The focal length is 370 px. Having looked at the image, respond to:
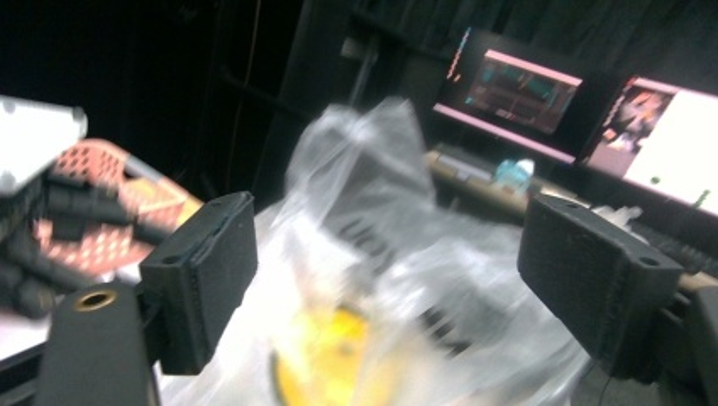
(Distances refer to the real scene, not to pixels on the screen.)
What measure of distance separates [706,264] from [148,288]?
1.513 m

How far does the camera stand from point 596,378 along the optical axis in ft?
5.389

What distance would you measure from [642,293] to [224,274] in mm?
83

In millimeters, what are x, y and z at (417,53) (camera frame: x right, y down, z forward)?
(311, -789, 1937)

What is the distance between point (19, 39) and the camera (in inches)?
41.35

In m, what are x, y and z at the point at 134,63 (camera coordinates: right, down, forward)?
(-0.793, -0.494, 1.294)

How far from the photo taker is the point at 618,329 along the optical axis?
2.75 inches

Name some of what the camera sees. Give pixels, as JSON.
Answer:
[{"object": "bag", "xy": [380, 254]}]

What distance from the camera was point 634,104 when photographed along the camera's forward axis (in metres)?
1.288

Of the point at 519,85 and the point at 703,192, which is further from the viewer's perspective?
the point at 519,85

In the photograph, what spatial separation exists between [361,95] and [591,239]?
6.899ft

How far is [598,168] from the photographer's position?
136.5cm

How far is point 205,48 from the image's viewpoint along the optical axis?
142.3 cm

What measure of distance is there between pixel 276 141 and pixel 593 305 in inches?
58.13

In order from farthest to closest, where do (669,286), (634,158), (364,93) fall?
(364,93), (634,158), (669,286)

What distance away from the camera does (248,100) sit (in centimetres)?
143.8

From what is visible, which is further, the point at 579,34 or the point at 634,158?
the point at 579,34

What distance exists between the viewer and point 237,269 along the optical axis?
9.0 centimetres
